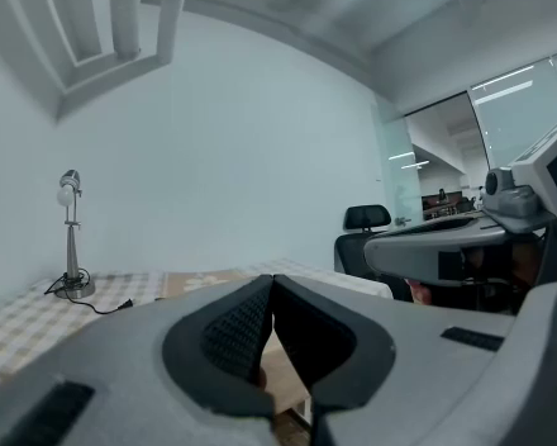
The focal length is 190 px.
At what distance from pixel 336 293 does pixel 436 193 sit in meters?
6.39

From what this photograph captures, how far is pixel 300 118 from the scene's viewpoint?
3.927 ft

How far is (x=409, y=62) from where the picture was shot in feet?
5.61

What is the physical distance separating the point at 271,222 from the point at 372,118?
163.5 cm

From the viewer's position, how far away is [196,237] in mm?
874

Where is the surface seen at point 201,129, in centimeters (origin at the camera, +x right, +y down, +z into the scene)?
(-39.8, -47.0, 85.6)

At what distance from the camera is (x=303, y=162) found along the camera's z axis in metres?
1.20

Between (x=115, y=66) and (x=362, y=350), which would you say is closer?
(x=362, y=350)

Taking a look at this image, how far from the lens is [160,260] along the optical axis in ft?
2.59

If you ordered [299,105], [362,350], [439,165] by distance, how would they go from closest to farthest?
[362,350]
[299,105]
[439,165]

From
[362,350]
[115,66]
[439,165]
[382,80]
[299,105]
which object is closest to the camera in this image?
[362,350]

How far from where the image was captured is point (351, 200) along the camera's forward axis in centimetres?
146.5

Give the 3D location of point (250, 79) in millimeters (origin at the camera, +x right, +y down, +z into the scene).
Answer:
(-177, -905, 982)

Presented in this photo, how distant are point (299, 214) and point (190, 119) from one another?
2.734 feet

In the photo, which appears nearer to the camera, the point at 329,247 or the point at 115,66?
the point at 115,66

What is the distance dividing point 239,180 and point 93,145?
74.8 centimetres

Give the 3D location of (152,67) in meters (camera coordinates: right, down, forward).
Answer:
(-0.679, -0.797, 0.677)

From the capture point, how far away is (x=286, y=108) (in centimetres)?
113.3

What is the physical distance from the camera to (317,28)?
58.40 inches

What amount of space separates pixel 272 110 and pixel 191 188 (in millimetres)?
710

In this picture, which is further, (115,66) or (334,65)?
(334,65)

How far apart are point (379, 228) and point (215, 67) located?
5.344ft

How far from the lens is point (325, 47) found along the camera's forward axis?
1600 mm
